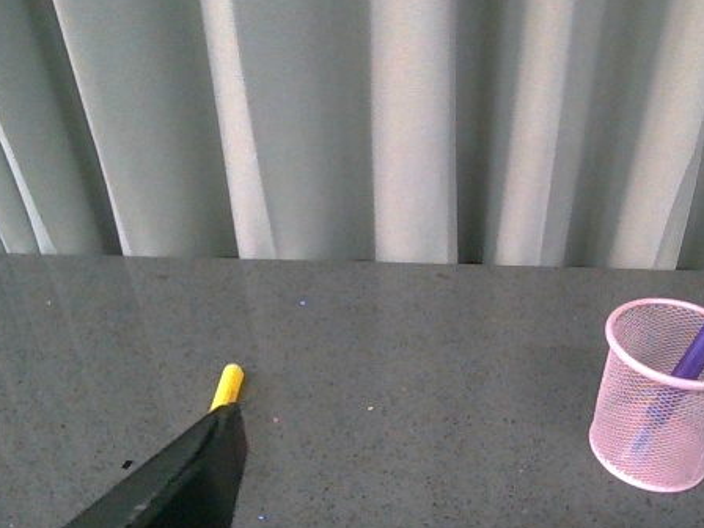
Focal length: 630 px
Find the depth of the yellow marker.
47.9 centimetres.
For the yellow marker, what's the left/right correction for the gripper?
Left by 16.1 centimetres.
